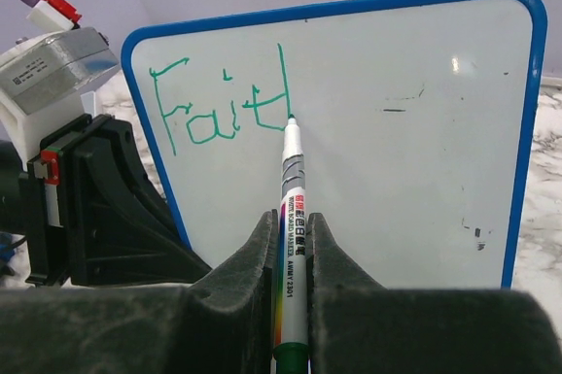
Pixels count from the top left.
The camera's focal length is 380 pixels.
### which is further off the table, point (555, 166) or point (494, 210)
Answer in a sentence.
It's point (494, 210).

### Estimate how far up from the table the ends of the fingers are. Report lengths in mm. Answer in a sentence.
The tips are 236 mm up.

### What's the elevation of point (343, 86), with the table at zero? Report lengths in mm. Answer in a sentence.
Its height is 240 mm.

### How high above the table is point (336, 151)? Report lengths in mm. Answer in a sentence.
Its height is 207 mm.

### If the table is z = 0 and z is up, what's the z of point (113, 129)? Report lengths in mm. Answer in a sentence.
It's 213 mm up.

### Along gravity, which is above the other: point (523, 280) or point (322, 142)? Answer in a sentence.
Point (322, 142) is higher.

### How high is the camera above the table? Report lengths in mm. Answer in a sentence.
It's 364 mm up.

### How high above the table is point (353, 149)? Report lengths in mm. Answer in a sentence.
It's 209 mm up.

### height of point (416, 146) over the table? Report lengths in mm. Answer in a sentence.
Its height is 212 mm.

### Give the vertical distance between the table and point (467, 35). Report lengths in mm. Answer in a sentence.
It's 262 mm up.

